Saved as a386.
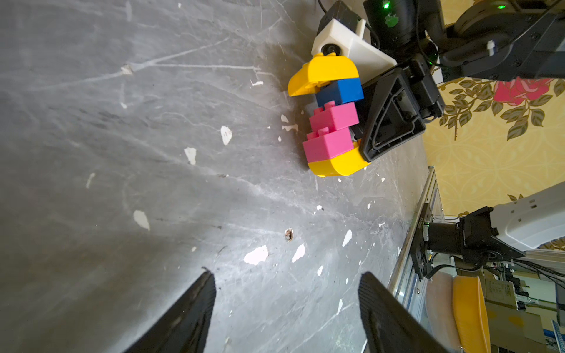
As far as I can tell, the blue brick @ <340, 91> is 171 millimetres from the camera.
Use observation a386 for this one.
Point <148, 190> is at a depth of 108 millimetres.
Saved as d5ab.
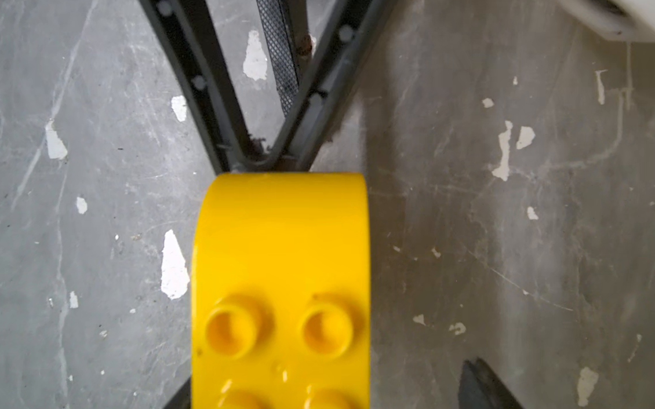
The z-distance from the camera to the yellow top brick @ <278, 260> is 72 millimetres.
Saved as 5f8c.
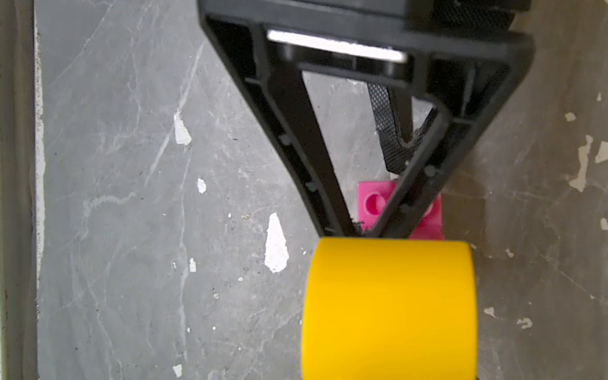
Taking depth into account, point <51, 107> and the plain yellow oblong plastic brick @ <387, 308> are 220 millimetres apart.
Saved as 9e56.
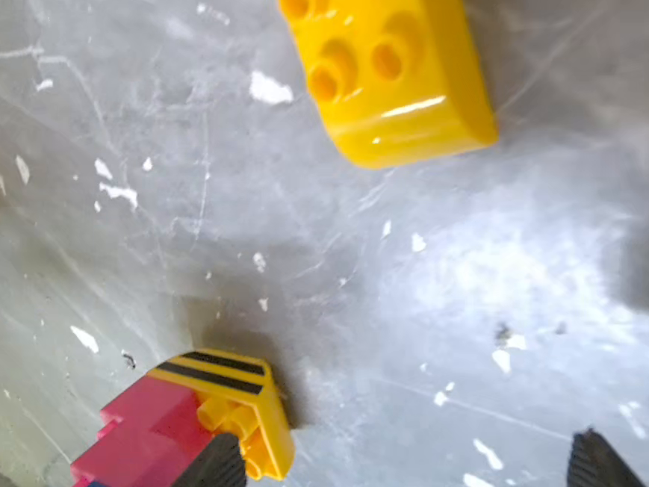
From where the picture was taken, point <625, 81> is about 90 millimetres away.
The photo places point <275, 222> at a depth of 170 millimetres.
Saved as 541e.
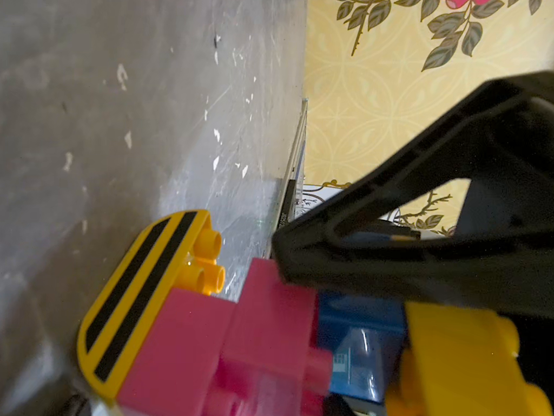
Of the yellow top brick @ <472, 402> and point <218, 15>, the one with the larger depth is point <218, 15>.
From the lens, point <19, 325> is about 65 millimetres away.
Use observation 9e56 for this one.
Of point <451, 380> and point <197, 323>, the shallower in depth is point <451, 380>.
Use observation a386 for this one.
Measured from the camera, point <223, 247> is 134 millimetres away.
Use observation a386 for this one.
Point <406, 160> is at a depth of 463 millimetres.
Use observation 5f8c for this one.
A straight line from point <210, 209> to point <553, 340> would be 175 millimetres long.
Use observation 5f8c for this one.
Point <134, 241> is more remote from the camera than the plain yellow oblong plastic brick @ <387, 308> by 145 millimetres.
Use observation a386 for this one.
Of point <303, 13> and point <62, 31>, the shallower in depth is point <62, 31>.
